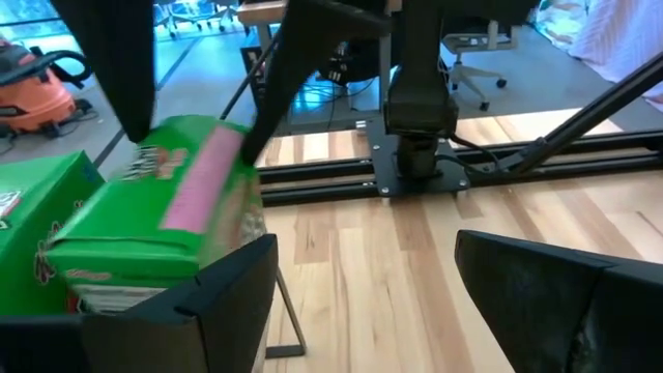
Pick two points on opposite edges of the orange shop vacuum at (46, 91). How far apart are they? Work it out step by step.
Physical size ≈ 60.1 cm
Edges: (46, 53), (46, 135)
Size in pixels = 135 − 53 = 82 px
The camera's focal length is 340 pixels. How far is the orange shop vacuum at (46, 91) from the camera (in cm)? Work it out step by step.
Depth = focal length × physical size ÷ size in pixels = 340 × 60.1 ÷ 82 = 249.2 cm
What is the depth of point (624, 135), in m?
0.500
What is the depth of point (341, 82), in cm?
213.7
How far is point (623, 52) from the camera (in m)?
2.253
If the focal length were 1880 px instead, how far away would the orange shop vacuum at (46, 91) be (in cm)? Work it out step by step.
Depth = focal length × physical size ÷ size in pixels = 1880 × 60.1 ÷ 82 = 1377.9 cm
